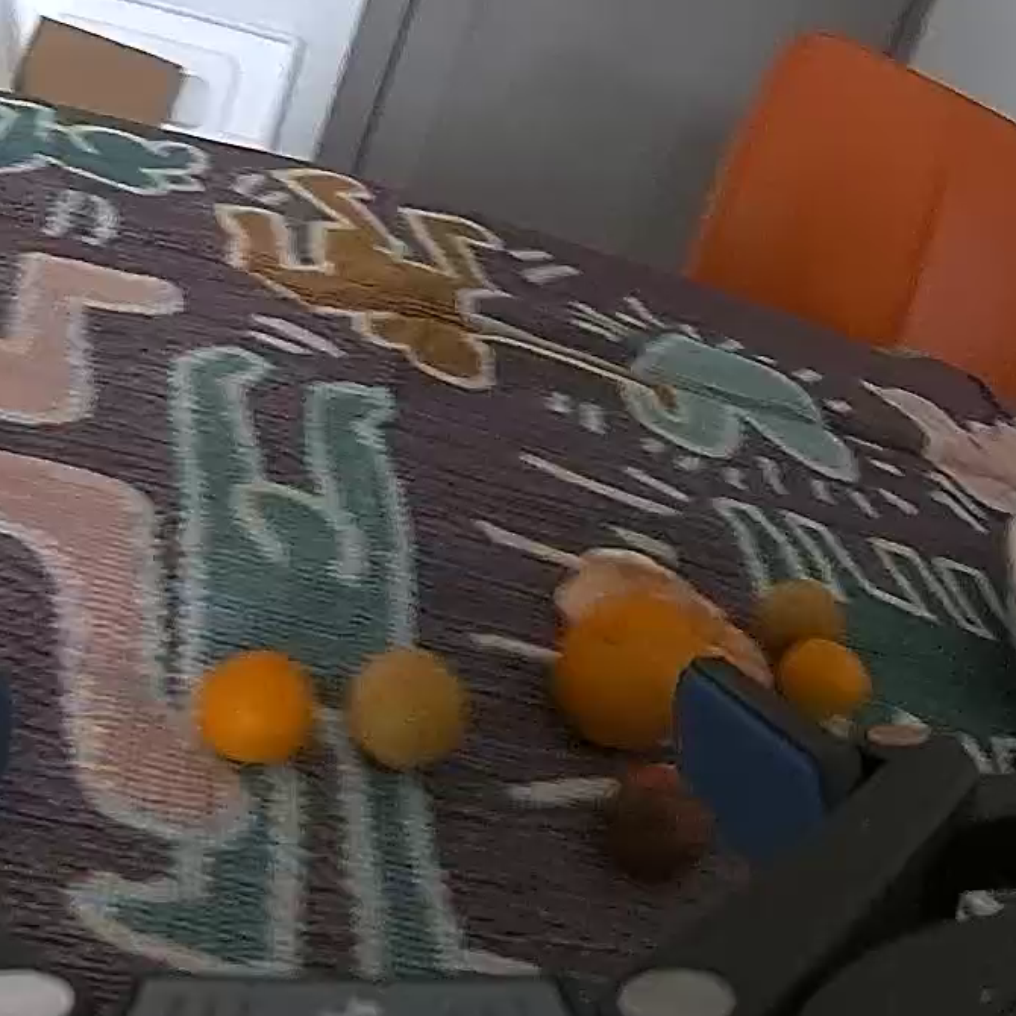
On which side should I place a label so it sits over the small orange at <255, 701>, left or right?
(A) right
(B) left
-> B
If a person described the large orange at <617, 666> as being to the left of the small orange at <255, 701> here, did they make an error?
(A) no
(B) yes
-> B
